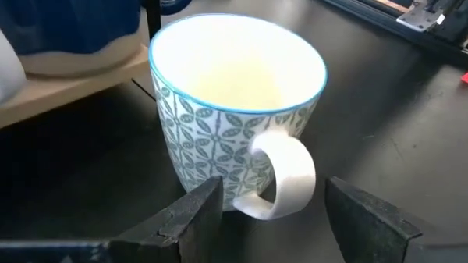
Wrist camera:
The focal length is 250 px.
### Is the patterned mug on the gripper's right or left side?
Options: left | right
left

### how much further does the gripper need to advance to be level with the patterned mug
6 mm

### Teleop question: on the wrist feed, do I drive up or down to aim at the patterned mug?
Options: up | down
up

